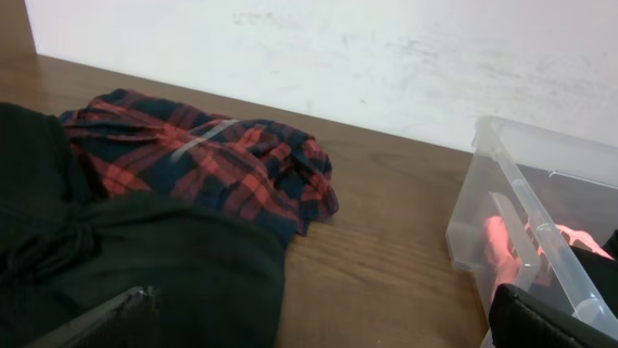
> Is the plaid cloth near (x=247, y=168) within 450mm of the gripper's fingertips by straight-line distance? Return a boolean.
True
> Looking at this image, is the container near (x=549, y=177) placed to the right or the left of the dark garment near (x=64, y=248)?
Right.
> does moving the dark garment near (x=64, y=248) to the plaid cloth near (x=247, y=168) mean bringing it closer to the camera or farther from the camera?
Farther.
> In comparison to the dark garment near (x=64, y=248), how is the container near (x=549, y=177) placed relative to the camera: farther or closer?
Farther.
